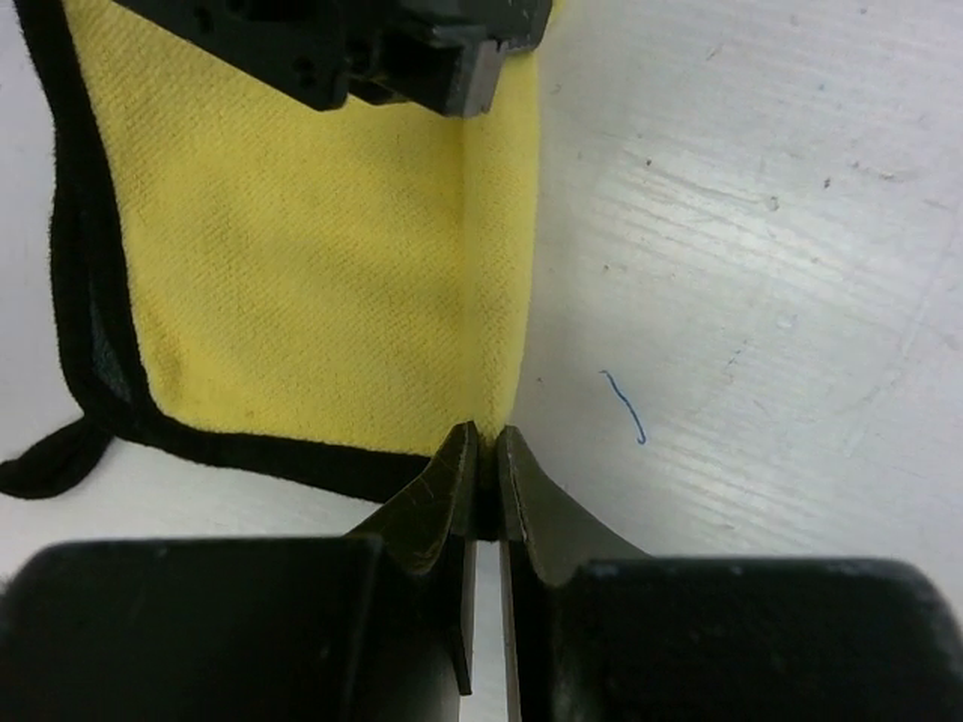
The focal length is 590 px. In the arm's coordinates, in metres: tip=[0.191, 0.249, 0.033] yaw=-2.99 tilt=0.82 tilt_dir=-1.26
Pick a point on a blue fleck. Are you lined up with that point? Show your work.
Blue fleck: at (607, 375)
Where the gripper would land if lowered straight down: (503, 425)
Error right in the picture ≈ 0.030 m
Error up in the picture ≈ 0.015 m
Picture right, in the arm's axes = (cos(yaw), sin(yaw)) = (cos(-2.99), sin(-2.99)) = (-0.989, -0.151)
Picture up, in the arm's axes = (-sin(yaw), cos(yaw)) = (0.151, -0.989)
Move = error right · picture right + error up · picture up = 0.030 · (-0.989, -0.151) + 0.015 · (0.151, -0.989) = (-0.027, -0.019) m
Goal = tip + move = (0.191, 0.249) + (-0.027, -0.019) = (0.164, 0.230) m
Length of the move = √((-0.027)² + (-0.019)²) = 0.033 m
Lined up (within 0.02 m)? 0.033 ≥ 0.02, so no
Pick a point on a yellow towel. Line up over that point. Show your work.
Yellow towel: at (328, 263)
Where the gripper would land if lowered straight down: (503, 425)
Error right in the picture ≈ -0.047 m
Error up in the picture ≈ 0.047 m
Picture right, in the arm's axes = (cos(yaw), sin(yaw)) = (cos(-2.99), sin(-2.99)) = (-0.989, -0.151)
Picture up, in the arm's axes = (-sin(yaw), cos(yaw)) = (0.151, -0.989)
Move = error right · picture right + error up · picture up = -0.047 · (-0.989, -0.151) + 0.047 · (0.151, -0.989) = (0.054, -0.039) m
Goal = tip + move = (0.191, 0.249) + (0.054, -0.039) = (0.245, 0.210) m
Length of the move = √(0.054² + (-0.039)²) = 0.067 m
Lined up to begin with (within 0.02 m)? 0.067 ≥ 0.02, so no
